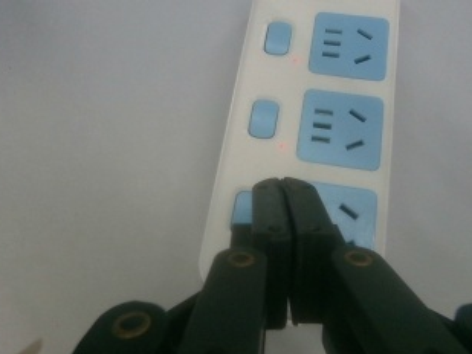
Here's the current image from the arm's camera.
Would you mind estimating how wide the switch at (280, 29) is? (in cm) That'd be about 1.2 centimeters.
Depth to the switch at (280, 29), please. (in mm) The camera is 158 millimeters from the switch at (280, 29).
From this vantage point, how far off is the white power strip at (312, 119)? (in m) 0.144 meters.
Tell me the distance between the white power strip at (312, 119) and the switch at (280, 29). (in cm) roughly 5.0 centimeters
